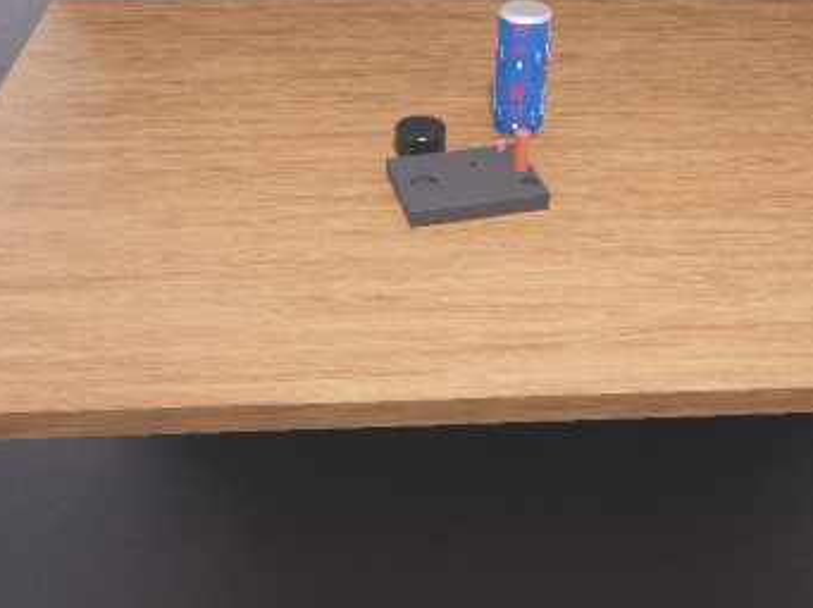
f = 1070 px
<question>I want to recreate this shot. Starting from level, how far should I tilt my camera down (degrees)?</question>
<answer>39</answer>
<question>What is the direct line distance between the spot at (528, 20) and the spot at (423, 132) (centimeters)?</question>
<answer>14.9</answer>
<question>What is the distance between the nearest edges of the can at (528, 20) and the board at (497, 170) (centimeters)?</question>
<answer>3.5</answer>
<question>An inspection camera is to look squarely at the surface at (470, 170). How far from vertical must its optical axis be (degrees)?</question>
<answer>0</answer>
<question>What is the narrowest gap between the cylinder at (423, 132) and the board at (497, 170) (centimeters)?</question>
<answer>1.2</answer>
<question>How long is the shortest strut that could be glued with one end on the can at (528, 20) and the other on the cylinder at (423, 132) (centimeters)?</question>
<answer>6.0</answer>
